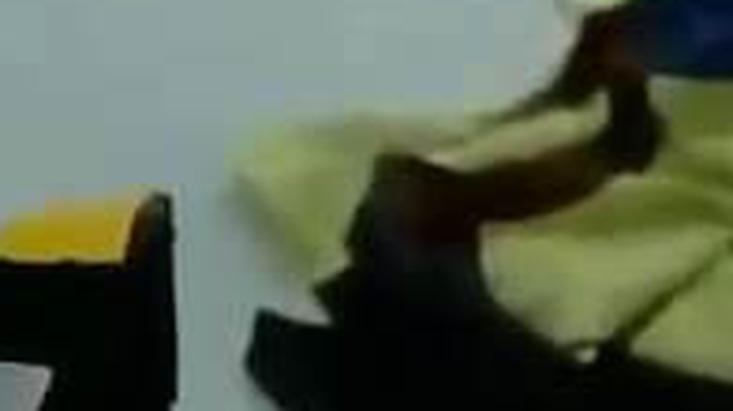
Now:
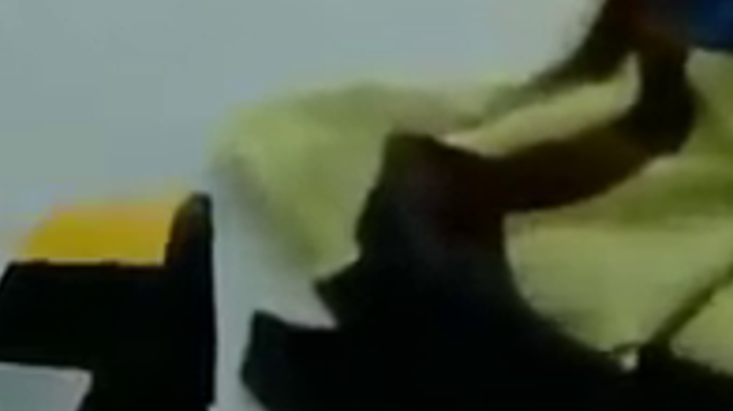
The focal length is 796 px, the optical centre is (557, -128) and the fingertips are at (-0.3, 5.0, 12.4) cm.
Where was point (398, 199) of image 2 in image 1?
[381, 212]
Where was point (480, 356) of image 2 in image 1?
[454, 351]
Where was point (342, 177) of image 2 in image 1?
[335, 194]
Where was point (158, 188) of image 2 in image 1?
[132, 193]
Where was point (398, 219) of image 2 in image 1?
[380, 229]
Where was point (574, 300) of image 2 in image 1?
[539, 302]
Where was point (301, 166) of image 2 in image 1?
[300, 185]
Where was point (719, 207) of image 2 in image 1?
[680, 221]
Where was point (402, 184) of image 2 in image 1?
[386, 199]
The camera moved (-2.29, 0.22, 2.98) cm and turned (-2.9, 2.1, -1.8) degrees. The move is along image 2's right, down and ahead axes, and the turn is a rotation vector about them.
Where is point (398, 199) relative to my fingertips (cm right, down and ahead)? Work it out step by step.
Match in image 1: (381, 212)
Lens distortion: too large to triangulate
Estimated depth: about 21.1 cm
Right of the camera: about -4.6 cm
Down from the camera: about 9.4 cm
From the fingertips = (right, down, depth) - fingertips = (-4.6, 9.4, 21.1) - (-0.3, 5.0, 12.4) = (-4.3, 4.4, 8.7) cm
If I closed now, would that point be between the fingertips? no
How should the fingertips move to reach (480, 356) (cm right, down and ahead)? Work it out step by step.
Match in image 1: (454, 351)
Lens distortion: too large to triangulate
Estimated depth: about 18.8 cm
Right of the camera: about -2.1 cm
Down from the camera: about 13.3 cm
From the fingertips = (right, down, depth) - fingertips = (-2.1, 13.3, 18.8) - (-0.3, 5.0, 12.4) = (-1.8, 8.3, 6.4) cm
If I closed now, would that point be between the fingertips? no
